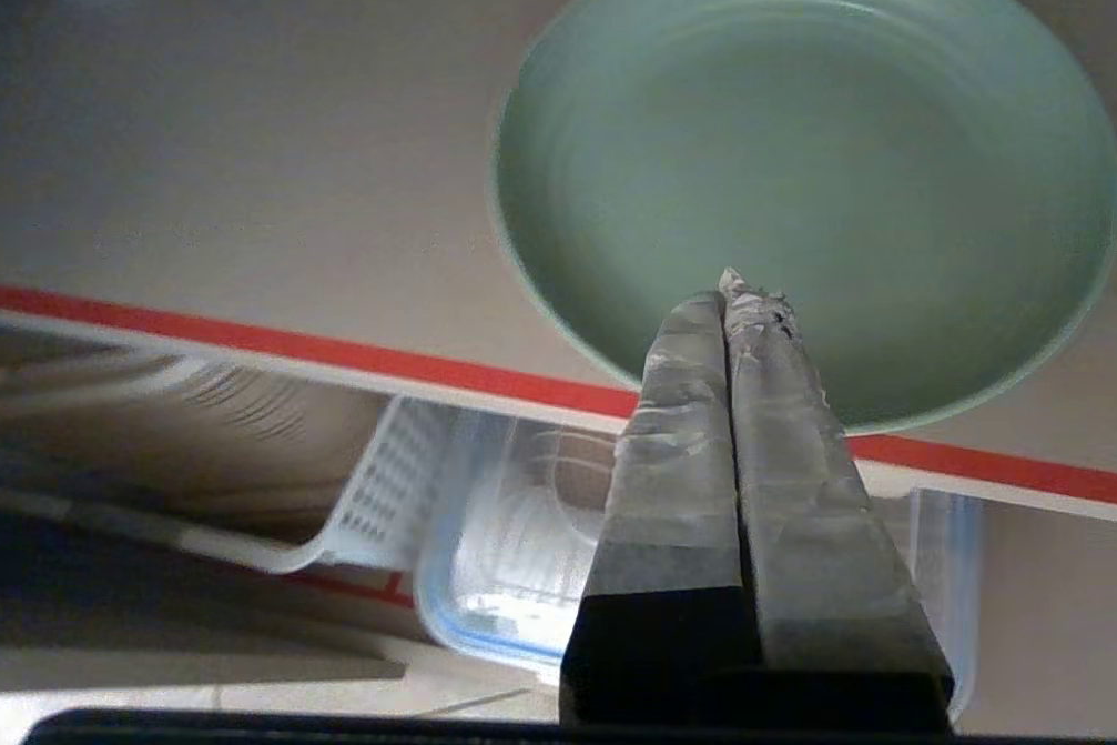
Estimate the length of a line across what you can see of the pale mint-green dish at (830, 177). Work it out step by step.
Real size ≈ 20.2 cm
Opposite edges: (506, 105), (1115, 242)
Size in pixels = √((1115 − 506)² + (242 − 105)²) = 624 px
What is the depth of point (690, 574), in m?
0.07
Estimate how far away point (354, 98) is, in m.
0.29
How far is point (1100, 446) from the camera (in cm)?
21.4
